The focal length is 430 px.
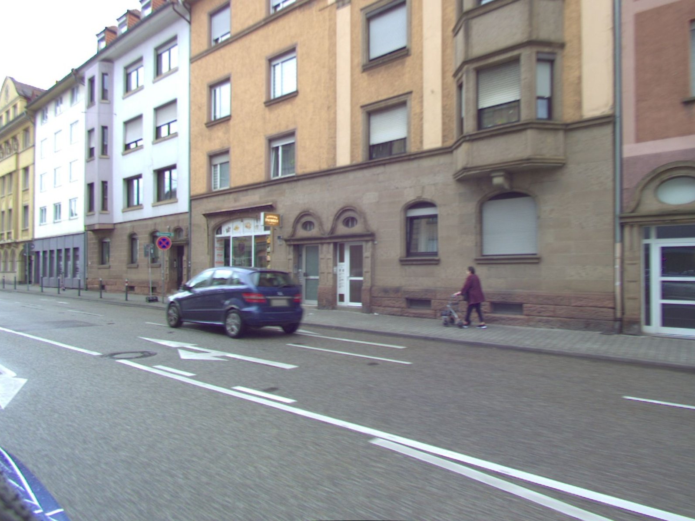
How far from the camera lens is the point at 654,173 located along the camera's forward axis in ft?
30.5

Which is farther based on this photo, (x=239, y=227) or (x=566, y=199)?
(x=239, y=227)

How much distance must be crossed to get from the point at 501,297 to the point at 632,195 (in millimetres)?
3834

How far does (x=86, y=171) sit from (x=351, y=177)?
21060 mm

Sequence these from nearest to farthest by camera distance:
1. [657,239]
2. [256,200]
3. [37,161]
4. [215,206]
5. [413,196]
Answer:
1. [657,239]
2. [413,196]
3. [256,200]
4. [215,206]
5. [37,161]

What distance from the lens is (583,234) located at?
10.3 m

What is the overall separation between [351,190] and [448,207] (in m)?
3.78

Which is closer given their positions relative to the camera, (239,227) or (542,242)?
(542,242)

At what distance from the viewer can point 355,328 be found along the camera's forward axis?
11.7 m

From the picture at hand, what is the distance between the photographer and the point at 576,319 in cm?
1029

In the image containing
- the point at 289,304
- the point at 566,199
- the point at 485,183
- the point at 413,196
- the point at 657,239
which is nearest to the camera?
the point at 289,304

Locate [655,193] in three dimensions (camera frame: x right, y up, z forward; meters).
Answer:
(6.82, 1.44, 9.34)

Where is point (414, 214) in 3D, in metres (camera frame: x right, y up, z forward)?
(2.12, 1.41, 13.56)

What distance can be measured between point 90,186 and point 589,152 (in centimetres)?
2811

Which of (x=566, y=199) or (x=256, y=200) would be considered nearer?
(x=566, y=199)

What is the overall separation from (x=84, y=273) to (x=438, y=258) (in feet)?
85.0

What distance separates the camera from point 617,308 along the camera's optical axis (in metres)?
9.81

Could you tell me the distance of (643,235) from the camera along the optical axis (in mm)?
9551

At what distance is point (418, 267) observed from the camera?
43.4 feet

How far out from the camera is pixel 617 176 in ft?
32.5

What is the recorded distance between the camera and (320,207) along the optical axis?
15.9 metres

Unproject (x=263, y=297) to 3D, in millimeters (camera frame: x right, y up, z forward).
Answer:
(-1726, -751, 9046)

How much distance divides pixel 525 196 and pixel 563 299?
9.19ft
